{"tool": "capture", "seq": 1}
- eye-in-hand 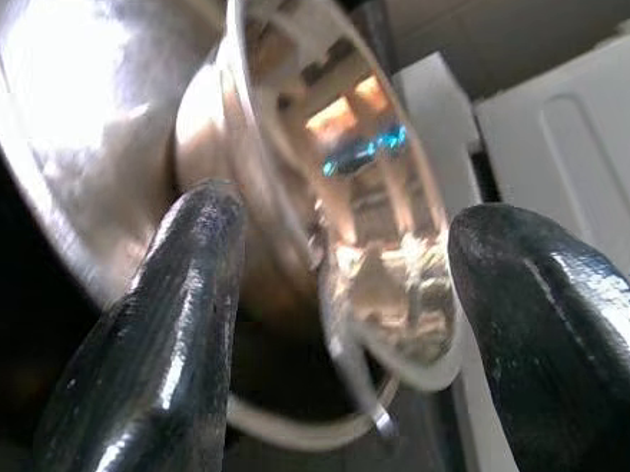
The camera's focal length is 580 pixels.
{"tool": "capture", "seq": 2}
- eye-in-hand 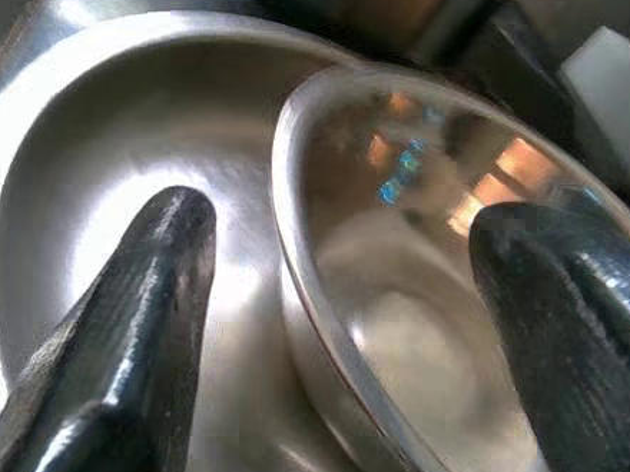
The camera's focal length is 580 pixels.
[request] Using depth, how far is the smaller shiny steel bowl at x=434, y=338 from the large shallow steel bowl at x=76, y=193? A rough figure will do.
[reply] Approximately 11 cm.
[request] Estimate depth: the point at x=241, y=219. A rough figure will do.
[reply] Approximately 17 cm.
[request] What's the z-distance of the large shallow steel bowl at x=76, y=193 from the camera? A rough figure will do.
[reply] Approximately 14 cm.
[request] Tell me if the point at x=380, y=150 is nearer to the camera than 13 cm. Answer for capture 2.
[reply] No.
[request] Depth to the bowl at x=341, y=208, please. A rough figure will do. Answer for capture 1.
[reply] Approximately 23 cm.
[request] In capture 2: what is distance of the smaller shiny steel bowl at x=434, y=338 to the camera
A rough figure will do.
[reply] Approximately 18 cm.
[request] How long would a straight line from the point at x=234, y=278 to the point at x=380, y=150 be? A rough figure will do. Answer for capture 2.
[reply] Approximately 6 cm.
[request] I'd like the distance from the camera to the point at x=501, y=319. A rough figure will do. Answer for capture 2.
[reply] Approximately 9 cm.
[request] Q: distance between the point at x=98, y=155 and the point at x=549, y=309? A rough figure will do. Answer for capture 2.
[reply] Approximately 11 cm.
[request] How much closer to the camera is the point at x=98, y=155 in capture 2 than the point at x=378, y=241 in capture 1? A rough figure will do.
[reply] 8 cm.
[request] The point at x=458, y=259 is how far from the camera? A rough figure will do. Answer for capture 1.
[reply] Approximately 9 cm.
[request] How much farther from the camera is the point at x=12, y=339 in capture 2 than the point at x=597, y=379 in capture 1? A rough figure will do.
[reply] 3 cm.
